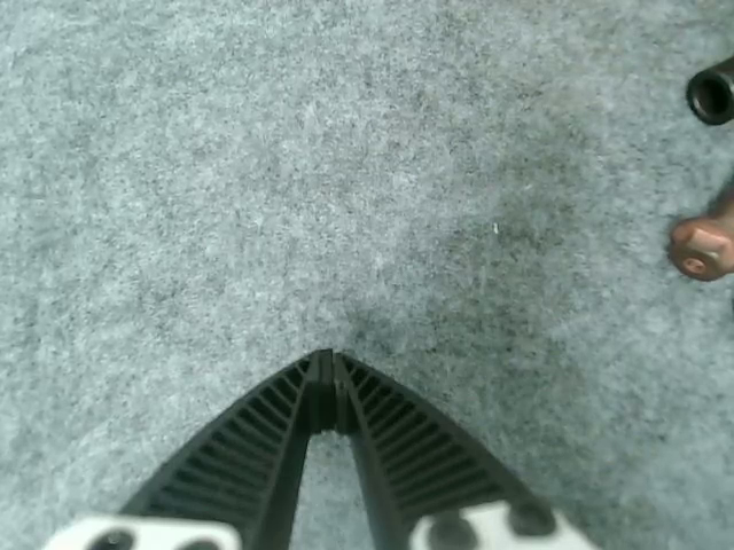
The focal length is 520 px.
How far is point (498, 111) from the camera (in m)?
0.174
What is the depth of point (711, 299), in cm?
15.5
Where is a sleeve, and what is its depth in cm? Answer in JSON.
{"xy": [711, 95], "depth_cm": 16.3}
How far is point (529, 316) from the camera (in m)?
0.156
